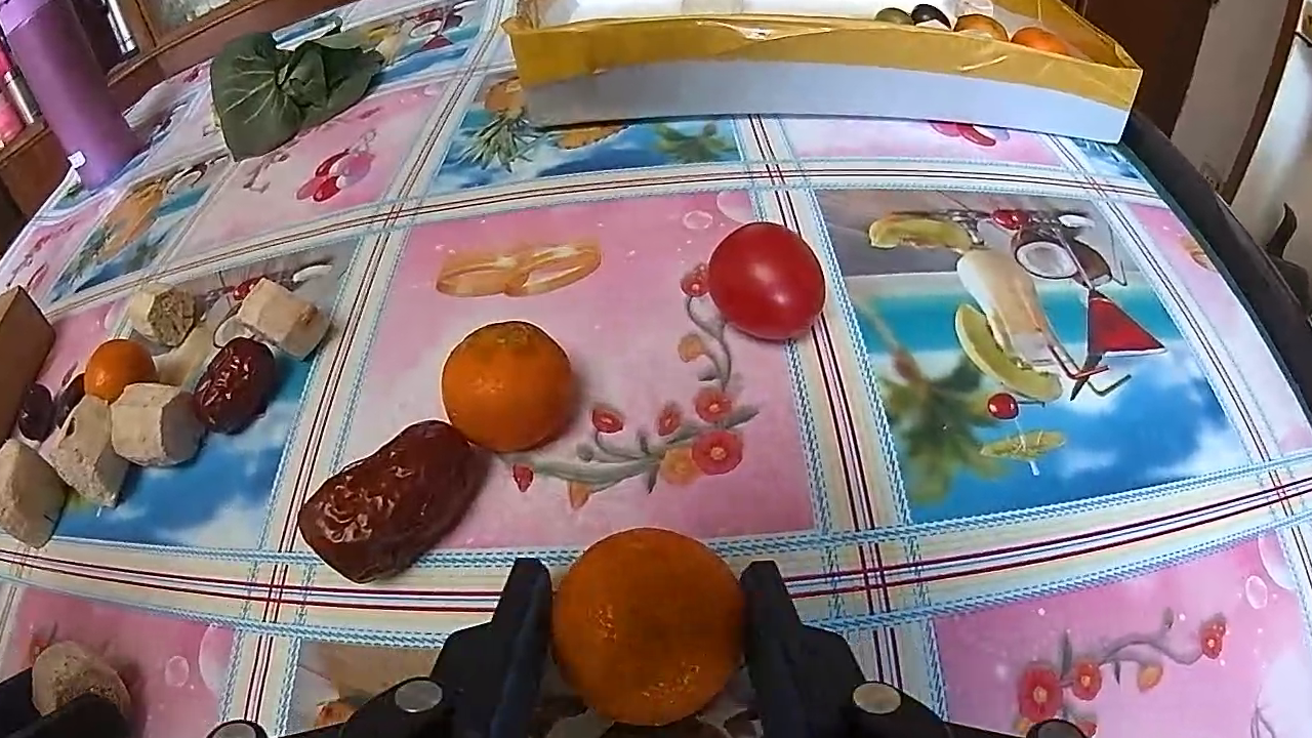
[request] From this photo, how wide is the red tomato at x=765, y=271?
[reply] 32 millimetres
[request] Can you tell me which is farther away, the box at x=606, y=44 or the red tomato at x=765, y=271?
[reply] the box
[request] How far back from the lens is the orange at x=651, y=609?
[reply] 103 millimetres
